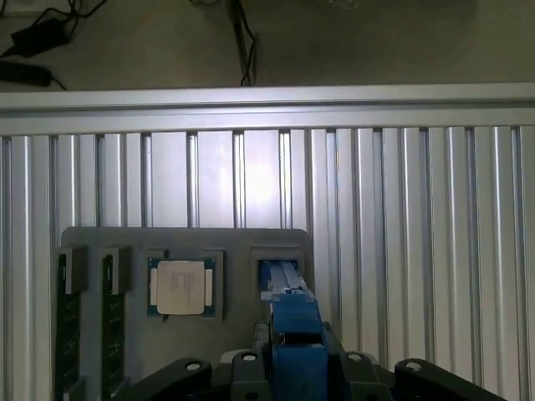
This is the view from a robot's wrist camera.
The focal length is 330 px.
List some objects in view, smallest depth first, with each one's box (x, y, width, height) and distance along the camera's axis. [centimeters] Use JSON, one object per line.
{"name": "green RAM module", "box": [101, 255, 24, 144], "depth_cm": 25.4}
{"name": "green RAM module", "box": [54, 254, 26, 147], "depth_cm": 25.4}
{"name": "gray plastic tray", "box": [62, 227, 251, 173], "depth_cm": 26.8}
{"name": "black power adapter", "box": [3, 18, 66, 40], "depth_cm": 112.0}

